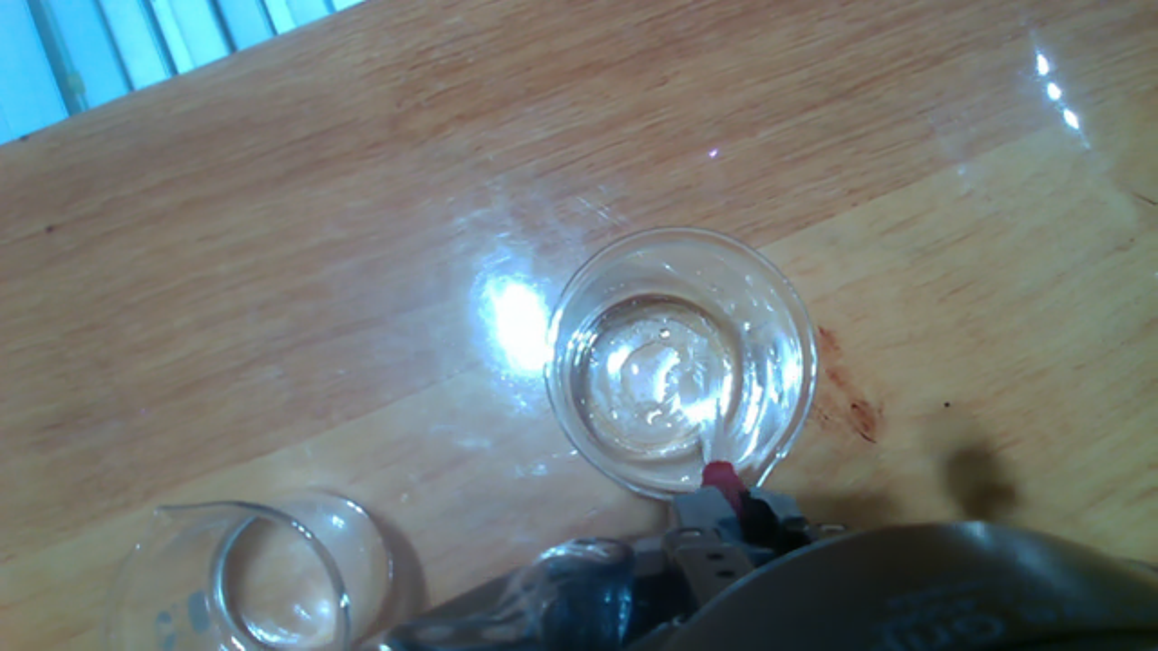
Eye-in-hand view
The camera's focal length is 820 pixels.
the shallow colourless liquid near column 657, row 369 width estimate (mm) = 69
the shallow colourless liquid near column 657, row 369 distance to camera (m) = 0.34
